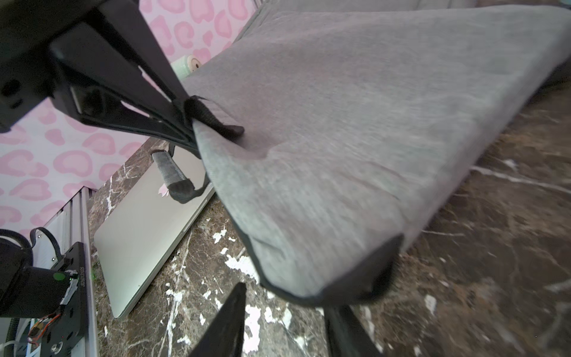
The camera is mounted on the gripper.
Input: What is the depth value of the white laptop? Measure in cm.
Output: 32.1 cm
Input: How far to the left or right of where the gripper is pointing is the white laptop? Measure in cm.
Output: left 23.3 cm
